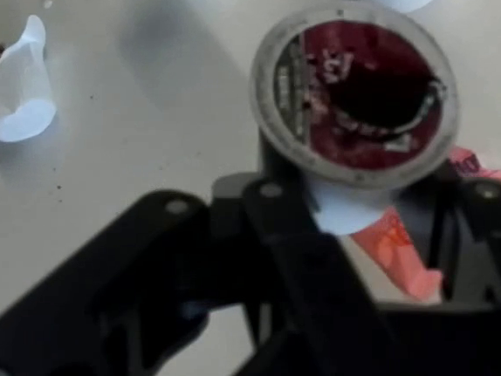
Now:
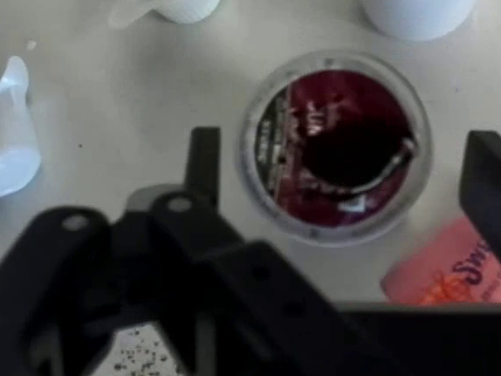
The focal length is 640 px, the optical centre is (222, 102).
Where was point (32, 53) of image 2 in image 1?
[49, 11]
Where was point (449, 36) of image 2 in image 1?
[425, 8]
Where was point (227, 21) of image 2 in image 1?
out of view
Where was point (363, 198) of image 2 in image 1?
moved
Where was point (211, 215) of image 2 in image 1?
on the gripper
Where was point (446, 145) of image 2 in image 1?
hidden
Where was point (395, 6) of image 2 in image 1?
out of view
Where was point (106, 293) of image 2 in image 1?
on the gripper
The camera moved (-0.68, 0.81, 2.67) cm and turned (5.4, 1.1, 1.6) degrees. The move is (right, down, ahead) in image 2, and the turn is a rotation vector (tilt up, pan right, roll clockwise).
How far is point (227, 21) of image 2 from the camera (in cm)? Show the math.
In image 1: out of view, so can't triangulate
Depth by eye ≈ 23.4 cm
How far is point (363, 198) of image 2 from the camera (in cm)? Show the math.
In image 1: it moved, so can't triangulate
Depth by eye ≈ 14.8 cm
